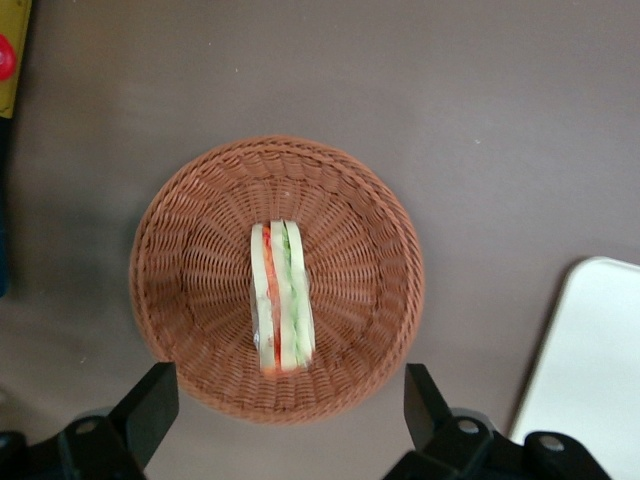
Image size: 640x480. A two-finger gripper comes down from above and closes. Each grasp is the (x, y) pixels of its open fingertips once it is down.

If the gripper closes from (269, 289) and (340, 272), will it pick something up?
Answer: No

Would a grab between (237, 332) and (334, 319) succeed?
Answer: Yes

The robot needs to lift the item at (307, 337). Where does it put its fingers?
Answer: [[246, 292], [317, 271]]

